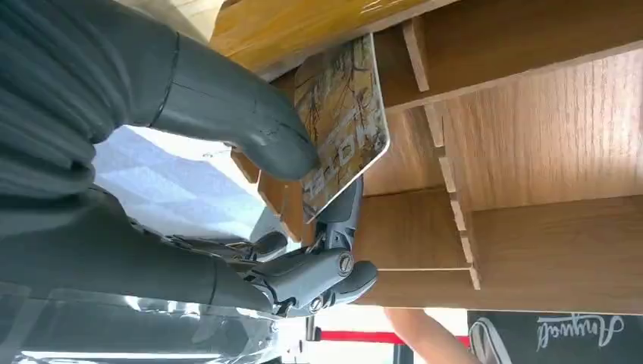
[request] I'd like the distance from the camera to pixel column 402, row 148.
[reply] 8.0 inches
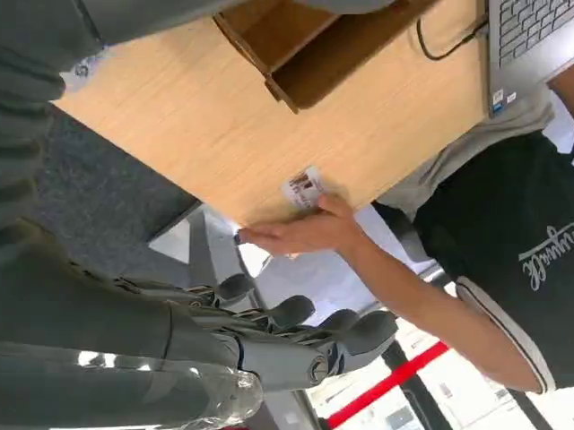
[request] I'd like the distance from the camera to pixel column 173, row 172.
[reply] 16.1 inches
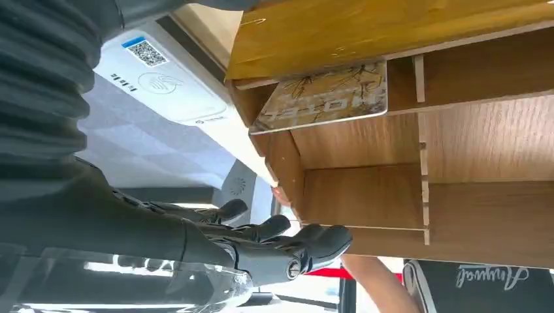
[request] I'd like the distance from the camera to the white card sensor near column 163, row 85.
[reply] 9.1 inches
